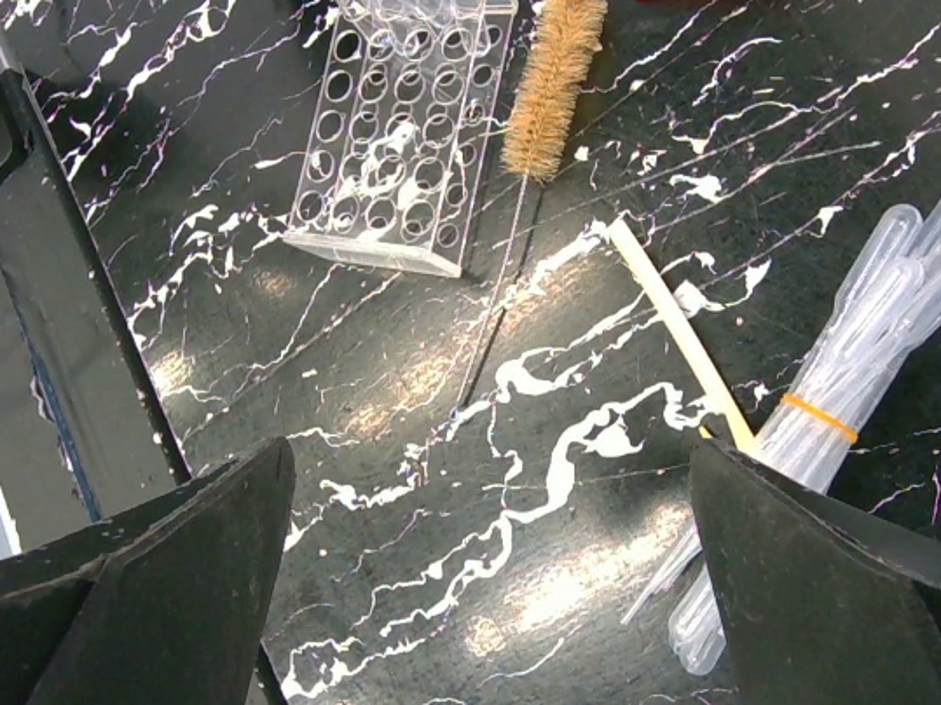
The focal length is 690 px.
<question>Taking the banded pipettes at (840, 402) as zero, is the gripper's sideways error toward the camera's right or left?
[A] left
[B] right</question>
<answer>[A] left</answer>
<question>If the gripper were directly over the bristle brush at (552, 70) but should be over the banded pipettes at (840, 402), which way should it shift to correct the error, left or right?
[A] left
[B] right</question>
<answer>[B] right</answer>
